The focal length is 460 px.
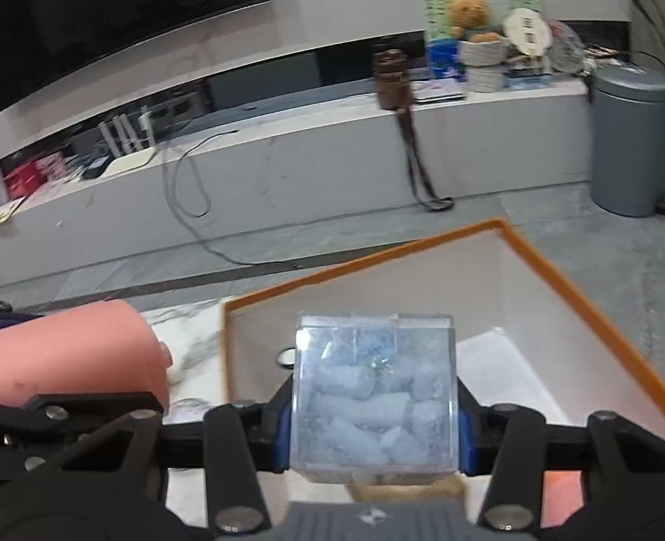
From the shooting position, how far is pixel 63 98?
1.490 meters

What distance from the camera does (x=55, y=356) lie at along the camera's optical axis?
0.437ft

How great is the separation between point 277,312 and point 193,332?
20.0 cm

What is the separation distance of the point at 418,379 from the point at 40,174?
6.835 ft

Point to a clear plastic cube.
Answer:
(374, 391)

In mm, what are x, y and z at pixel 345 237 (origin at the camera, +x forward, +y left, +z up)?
(1350, -36, 96)

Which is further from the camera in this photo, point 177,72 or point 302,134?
point 177,72

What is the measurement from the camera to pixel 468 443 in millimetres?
94

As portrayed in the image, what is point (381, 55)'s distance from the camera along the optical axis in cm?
122.0

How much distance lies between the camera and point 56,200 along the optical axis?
145.5 cm

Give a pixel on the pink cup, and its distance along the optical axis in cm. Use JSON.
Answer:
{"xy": [70, 355], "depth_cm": 13.6}

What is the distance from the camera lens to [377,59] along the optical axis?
122.8 centimetres

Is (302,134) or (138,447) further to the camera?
(302,134)

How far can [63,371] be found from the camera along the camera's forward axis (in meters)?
0.132

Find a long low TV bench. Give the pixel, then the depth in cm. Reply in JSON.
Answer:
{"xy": [322, 158], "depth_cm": 133.4}

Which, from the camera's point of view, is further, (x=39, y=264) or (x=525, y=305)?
(x=39, y=264)

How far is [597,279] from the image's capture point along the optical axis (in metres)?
0.966

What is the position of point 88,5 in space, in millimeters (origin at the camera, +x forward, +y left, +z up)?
(1187, 833, 869)

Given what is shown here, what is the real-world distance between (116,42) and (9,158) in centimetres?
87.1
